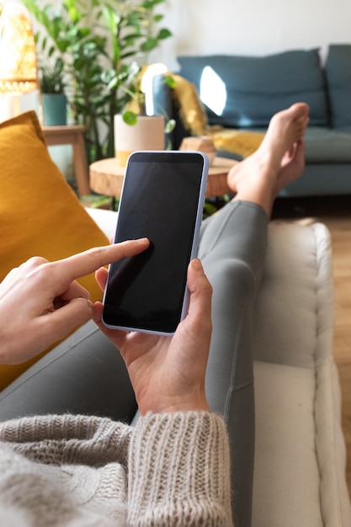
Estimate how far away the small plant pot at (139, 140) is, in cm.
164.4
